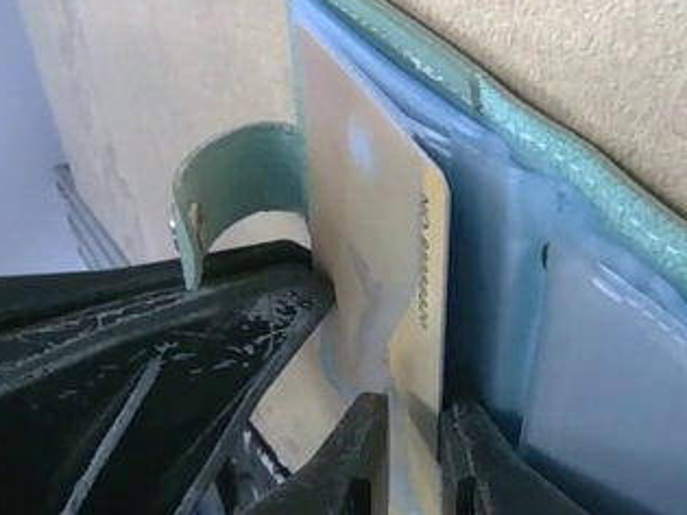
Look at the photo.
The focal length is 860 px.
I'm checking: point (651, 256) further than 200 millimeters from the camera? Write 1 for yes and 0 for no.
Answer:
0
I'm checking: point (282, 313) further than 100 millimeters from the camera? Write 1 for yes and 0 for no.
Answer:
1
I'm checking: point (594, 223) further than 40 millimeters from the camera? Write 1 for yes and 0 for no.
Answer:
1
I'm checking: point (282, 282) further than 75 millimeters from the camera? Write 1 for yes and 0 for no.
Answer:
1
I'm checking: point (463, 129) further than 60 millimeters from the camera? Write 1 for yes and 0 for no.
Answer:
1
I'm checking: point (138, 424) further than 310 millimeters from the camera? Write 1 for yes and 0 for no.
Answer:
0
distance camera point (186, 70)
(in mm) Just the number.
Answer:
258
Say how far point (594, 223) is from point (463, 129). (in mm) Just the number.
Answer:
26
